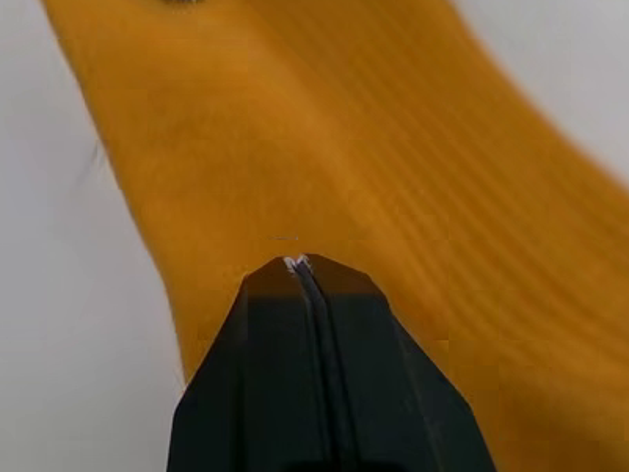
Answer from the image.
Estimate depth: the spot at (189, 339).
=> approx. 10.1 cm
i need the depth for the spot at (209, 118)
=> approx. 11.6 cm
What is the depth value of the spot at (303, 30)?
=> approx. 13.2 cm
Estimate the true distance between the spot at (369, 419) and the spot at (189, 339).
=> approx. 4.7 cm
